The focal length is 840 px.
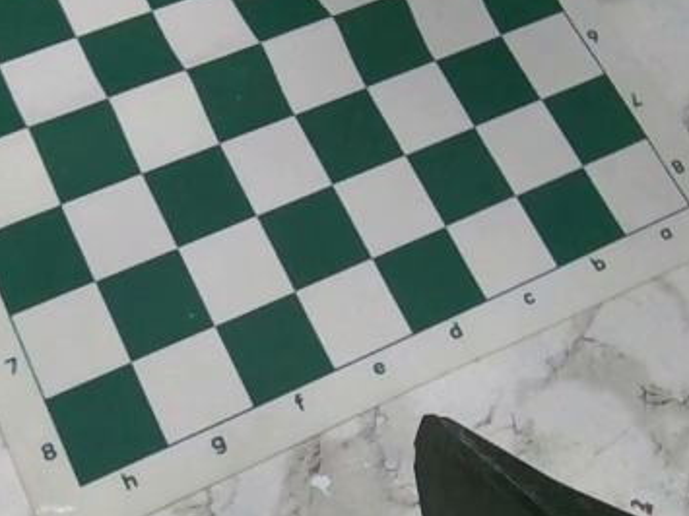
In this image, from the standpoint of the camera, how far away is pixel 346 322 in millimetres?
353

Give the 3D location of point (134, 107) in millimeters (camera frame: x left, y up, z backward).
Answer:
(92, 66, -366)

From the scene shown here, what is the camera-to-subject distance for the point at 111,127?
35.9cm

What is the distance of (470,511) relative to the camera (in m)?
0.122

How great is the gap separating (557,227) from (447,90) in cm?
8.0

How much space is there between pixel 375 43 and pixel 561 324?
0.152 meters

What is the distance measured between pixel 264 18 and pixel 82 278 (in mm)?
151

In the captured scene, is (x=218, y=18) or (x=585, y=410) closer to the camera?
(x=585, y=410)

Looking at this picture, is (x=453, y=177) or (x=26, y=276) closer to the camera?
(x=26, y=276)

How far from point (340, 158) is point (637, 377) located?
157 millimetres

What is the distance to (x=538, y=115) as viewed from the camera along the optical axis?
1.353ft

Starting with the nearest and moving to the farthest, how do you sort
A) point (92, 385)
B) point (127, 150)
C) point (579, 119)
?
1. point (92, 385)
2. point (127, 150)
3. point (579, 119)

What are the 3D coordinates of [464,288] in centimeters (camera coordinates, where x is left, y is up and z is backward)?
(-4.9, -1.3, -37.2)

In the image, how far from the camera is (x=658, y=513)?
1.175 feet

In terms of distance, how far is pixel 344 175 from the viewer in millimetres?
378

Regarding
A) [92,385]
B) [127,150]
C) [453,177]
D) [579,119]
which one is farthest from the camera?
[579,119]

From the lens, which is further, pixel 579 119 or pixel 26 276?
pixel 579 119

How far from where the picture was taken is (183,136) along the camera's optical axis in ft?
1.201

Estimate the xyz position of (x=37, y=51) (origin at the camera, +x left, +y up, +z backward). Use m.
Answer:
(0.136, 0.092, -0.365)

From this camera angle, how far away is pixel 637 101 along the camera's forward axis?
0.428m

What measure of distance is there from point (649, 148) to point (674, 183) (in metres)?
0.020

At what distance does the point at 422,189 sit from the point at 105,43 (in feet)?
0.509

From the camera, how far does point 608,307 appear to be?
1.266 ft
